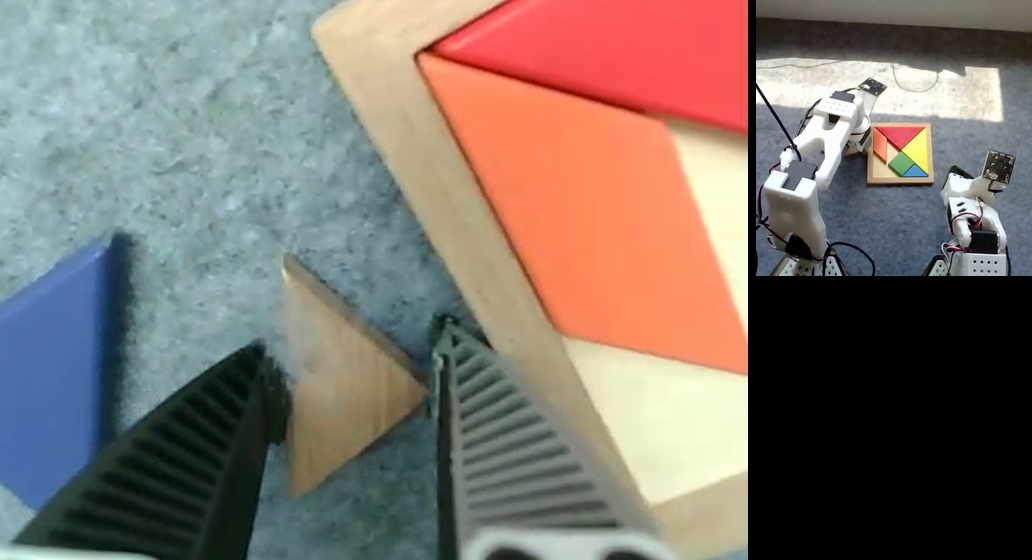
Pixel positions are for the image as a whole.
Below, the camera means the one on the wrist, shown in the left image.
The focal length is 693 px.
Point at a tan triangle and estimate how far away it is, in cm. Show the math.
Pixel: (340, 405)
Edges: (291, 374), (419, 371)
Size in the image = sqrt((419 - 291)^2 + (374 - 371)^2) = 128 px
True size ≈ 2.2 cm
Distance from the camera = focal length * true size / size in the image = 693 * 2.2 / 128 = 11.9 cm
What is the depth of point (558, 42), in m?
0.09
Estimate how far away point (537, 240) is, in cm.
9.9
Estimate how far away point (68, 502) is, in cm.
8.7
